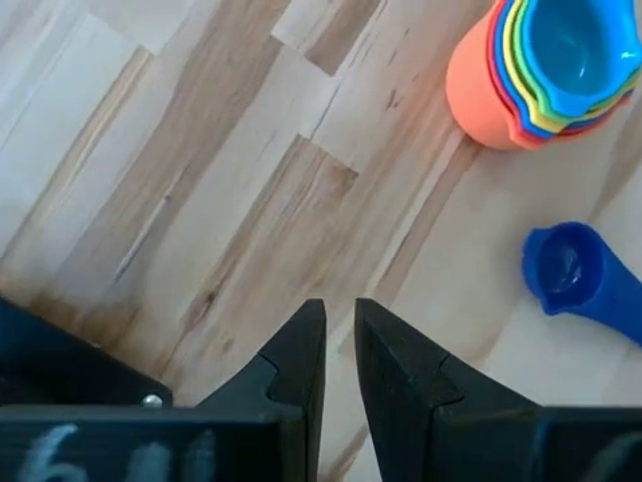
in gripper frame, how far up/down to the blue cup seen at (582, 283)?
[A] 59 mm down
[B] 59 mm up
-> [A]
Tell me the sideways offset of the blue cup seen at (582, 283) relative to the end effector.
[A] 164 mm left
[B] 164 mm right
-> [B]
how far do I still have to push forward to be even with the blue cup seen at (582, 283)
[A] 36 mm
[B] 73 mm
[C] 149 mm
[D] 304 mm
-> [C]
